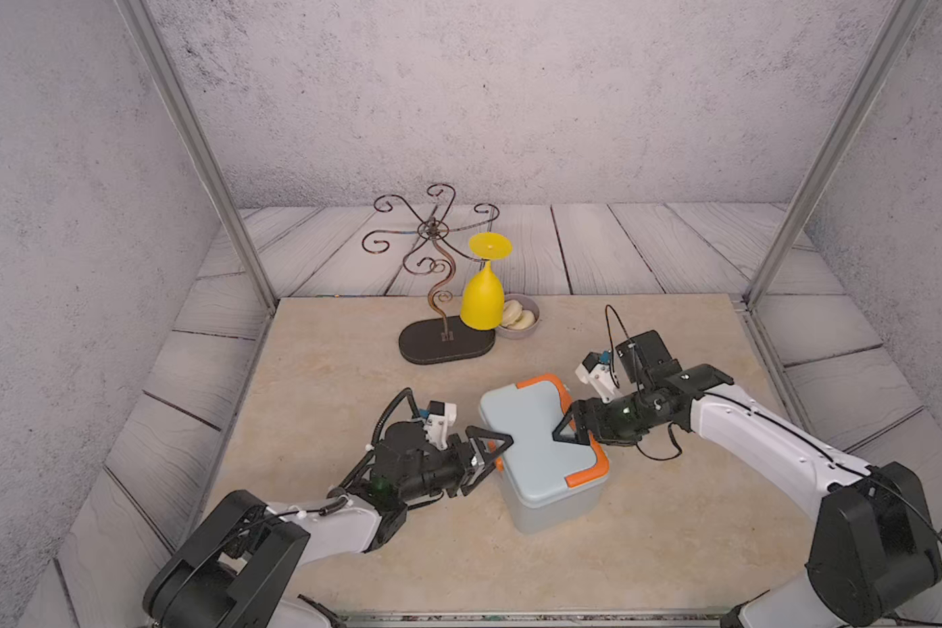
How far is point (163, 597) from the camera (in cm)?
44.0
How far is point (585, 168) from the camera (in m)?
1.019
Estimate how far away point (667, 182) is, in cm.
104.3
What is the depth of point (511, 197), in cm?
106.9
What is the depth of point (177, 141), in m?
0.921
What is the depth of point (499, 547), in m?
0.861
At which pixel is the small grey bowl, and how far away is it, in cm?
(528, 304), 114.1 cm
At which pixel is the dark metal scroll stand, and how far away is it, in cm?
(445, 340), 113.4 cm
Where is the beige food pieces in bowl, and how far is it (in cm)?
(515, 316), 111.5 cm
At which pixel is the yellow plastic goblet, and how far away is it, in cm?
(480, 305), 92.9 cm
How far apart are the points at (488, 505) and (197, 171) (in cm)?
83.1
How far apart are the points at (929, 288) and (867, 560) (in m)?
0.559
